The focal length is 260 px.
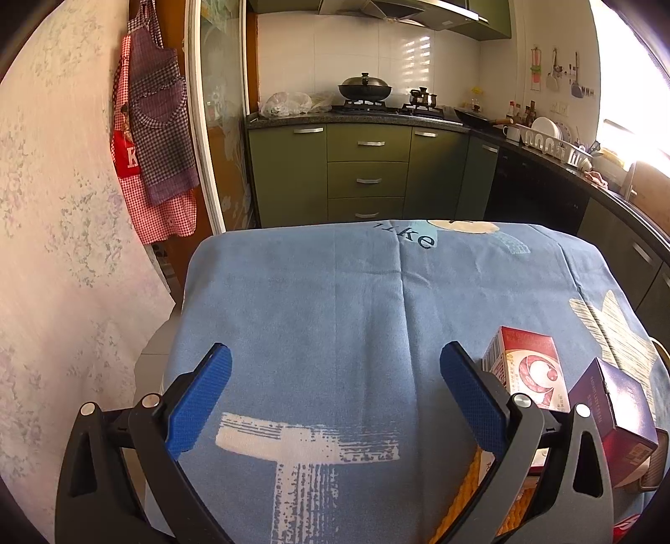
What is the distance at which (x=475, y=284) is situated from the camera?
23.5cm

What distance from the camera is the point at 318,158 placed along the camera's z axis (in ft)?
4.057

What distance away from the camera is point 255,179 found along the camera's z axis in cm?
125.7

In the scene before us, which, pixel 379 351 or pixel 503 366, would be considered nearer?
pixel 503 366

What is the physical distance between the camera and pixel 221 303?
0.216 metres

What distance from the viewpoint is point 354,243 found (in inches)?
10.74

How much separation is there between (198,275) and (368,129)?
1232mm

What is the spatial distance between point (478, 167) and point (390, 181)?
1.757 ft

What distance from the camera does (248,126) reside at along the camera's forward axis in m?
1.066

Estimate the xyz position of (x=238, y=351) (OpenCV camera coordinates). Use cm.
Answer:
(-7.3, 5.8, 18.4)

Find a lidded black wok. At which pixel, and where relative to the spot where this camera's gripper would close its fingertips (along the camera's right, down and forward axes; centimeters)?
[365,87], offset (18.0, -107.3, 99.9)

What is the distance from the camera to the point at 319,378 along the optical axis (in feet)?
0.556

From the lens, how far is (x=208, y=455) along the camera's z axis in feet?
0.398

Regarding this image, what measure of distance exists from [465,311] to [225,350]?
201 mm

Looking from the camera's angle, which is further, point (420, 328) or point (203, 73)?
point (203, 73)

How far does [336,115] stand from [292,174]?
39.4 centimetres

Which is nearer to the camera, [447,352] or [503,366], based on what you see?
[447,352]

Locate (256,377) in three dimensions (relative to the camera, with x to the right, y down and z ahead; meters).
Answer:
(-0.054, 0.072, 0.169)
